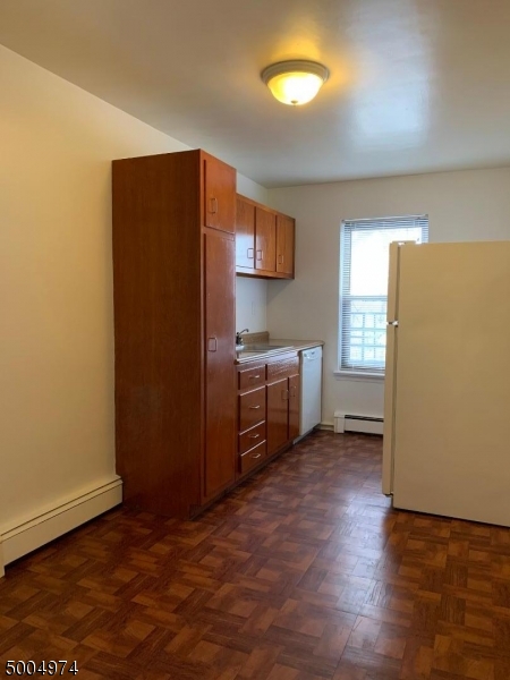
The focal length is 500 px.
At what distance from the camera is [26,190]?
7.95ft

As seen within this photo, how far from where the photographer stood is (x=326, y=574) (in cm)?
236

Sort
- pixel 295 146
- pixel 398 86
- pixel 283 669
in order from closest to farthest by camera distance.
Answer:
pixel 283 669 → pixel 398 86 → pixel 295 146

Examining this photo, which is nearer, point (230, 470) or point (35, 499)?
point (35, 499)

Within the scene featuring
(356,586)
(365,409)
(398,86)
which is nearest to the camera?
(356,586)

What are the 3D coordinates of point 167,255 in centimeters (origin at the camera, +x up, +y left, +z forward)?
(49, 51, 287)

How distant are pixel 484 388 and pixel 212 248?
1782mm

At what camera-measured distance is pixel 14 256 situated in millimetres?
2375

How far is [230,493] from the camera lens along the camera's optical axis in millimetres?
3342

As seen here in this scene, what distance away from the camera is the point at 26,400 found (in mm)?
2480

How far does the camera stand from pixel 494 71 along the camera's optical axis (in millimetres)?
2492

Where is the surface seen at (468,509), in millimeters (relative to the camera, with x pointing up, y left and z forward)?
(-1006, -1269, 2965)

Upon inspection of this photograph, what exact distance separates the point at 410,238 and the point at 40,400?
11.6 feet

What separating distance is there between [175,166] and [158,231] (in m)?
0.38

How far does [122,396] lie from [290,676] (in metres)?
1.84

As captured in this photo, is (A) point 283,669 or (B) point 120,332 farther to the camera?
(B) point 120,332

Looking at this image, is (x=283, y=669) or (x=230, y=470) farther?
(x=230, y=470)

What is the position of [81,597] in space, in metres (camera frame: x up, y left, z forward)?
(-1.10, 0.74, 2.14)

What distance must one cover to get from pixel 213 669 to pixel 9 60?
270 cm

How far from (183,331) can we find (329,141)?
1.81 metres

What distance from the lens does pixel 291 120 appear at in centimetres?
317

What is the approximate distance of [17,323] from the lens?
2406 millimetres

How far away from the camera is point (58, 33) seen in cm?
217
